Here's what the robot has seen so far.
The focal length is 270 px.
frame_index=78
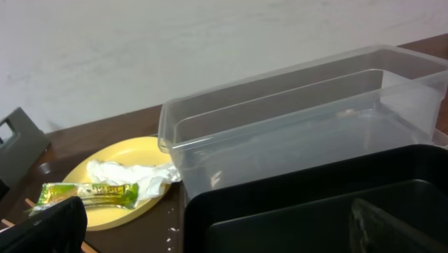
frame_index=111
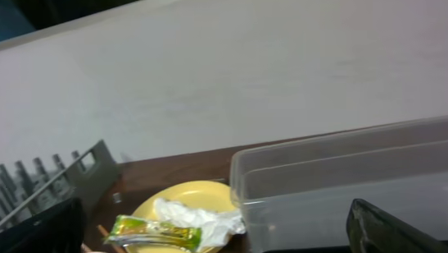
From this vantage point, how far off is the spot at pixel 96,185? 554 mm.
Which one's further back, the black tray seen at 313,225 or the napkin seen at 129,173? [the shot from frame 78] The napkin.
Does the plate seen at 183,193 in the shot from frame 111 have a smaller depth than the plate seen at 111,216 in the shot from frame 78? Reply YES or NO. NO.
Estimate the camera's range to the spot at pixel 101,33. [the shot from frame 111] 599 mm.
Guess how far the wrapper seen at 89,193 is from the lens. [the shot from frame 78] 343 mm.
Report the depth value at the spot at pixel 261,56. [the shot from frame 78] 592 mm.
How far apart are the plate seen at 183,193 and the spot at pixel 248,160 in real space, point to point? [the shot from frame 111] 169 mm.
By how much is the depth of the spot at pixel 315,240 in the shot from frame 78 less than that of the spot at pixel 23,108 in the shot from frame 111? 429 mm.
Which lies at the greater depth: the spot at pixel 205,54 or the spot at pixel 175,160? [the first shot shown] The spot at pixel 205,54.
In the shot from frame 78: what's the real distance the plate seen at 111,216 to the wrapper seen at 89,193 42 mm.
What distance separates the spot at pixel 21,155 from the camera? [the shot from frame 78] 490 mm.
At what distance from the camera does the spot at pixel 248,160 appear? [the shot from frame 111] 386 mm.
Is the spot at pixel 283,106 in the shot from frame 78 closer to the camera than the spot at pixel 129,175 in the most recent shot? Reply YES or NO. YES.
